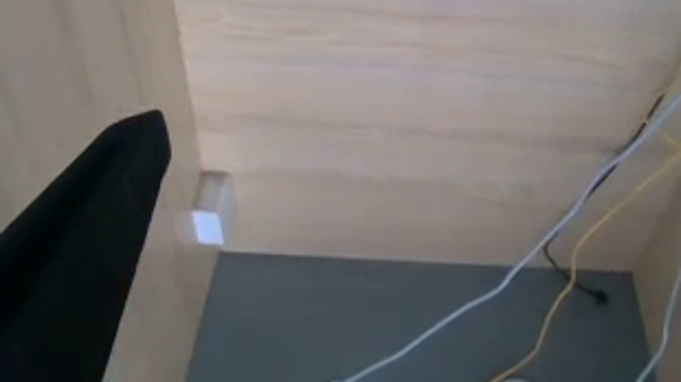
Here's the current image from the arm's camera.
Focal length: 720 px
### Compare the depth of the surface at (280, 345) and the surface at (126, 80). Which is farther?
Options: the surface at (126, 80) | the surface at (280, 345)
the surface at (280, 345)

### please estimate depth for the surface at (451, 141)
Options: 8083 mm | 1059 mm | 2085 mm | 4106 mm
1059 mm

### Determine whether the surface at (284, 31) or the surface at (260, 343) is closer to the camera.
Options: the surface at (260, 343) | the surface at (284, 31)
the surface at (284, 31)

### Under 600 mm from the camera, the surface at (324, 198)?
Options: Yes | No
No

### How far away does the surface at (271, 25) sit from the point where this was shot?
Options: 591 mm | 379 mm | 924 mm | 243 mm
924 mm

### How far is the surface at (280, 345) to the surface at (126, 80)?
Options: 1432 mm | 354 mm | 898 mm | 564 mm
564 mm

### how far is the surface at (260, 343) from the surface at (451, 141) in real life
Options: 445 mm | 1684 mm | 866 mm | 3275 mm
445 mm

